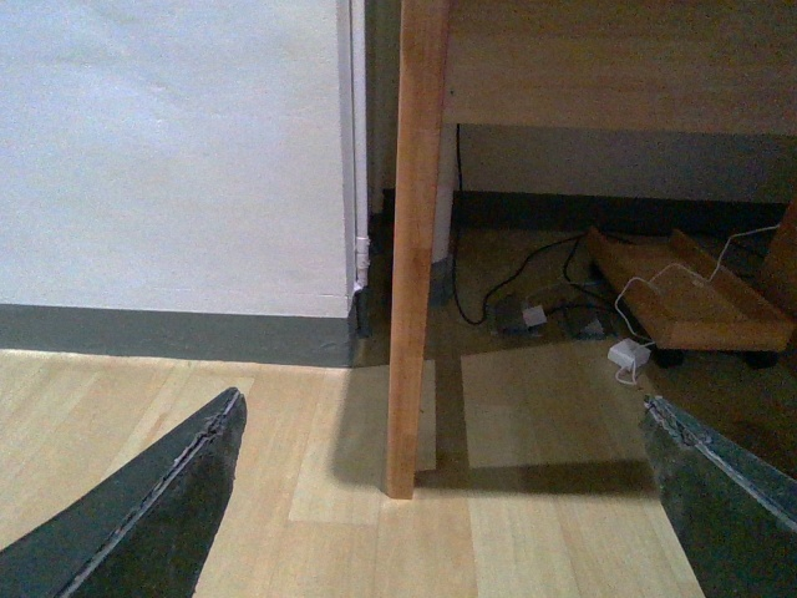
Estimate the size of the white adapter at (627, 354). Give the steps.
Physical size ~ 6.6 cm
Edges: (612, 347), (644, 363)
Size in the image = sqrt((644 - 612)**2 + (363 - 347)**2) = 36 px
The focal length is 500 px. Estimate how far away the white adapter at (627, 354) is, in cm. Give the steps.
Distance from the camera = focal length * physical size / size in the image = 500 * 6.6 / 36 = 91.7 cm
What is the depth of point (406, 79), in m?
0.411
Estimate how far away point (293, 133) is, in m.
0.720
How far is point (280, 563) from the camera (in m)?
0.618
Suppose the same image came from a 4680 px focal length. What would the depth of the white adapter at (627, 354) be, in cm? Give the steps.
Distance from the camera = focal length * physical size / size in the image = 4680 * 6.6 / 36 = 858.0 cm
